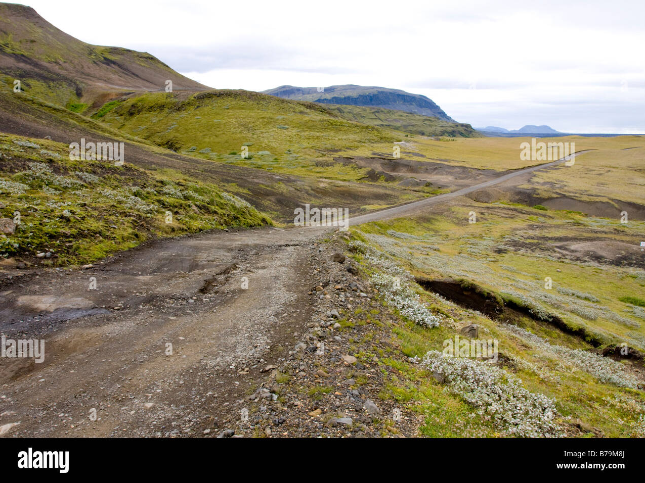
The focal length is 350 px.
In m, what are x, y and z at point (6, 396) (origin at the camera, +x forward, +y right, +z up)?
(7.77, -7.11, -3.49)

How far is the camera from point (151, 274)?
1597 cm

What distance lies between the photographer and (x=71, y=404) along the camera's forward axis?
767cm

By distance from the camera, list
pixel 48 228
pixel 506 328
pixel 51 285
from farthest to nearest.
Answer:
pixel 506 328 > pixel 48 228 > pixel 51 285

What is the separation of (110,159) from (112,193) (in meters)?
8.21

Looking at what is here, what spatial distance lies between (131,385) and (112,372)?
878 millimetres

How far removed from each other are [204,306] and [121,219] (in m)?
10.6

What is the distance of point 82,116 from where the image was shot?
51.7 m

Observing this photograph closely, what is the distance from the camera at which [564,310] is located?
25.3 m

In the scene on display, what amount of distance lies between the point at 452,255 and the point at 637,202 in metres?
59.3

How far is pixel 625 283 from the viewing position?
3455 centimetres

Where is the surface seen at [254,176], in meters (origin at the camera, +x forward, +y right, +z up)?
(56.65, -11.10, 10.64)

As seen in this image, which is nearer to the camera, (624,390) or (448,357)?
(448,357)

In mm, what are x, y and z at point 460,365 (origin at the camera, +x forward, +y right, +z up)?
(10164, 4045, -3638)

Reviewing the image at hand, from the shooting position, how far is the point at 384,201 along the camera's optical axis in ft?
203

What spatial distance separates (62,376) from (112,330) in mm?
2414

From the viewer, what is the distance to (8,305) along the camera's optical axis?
11.3m

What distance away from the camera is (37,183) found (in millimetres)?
20405

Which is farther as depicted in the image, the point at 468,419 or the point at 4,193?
the point at 4,193

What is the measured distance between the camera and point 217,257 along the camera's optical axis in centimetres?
1976

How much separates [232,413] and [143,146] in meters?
58.1

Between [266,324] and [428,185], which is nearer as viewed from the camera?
[266,324]

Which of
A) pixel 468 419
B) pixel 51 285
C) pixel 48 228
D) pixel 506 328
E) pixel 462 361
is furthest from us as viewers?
pixel 506 328
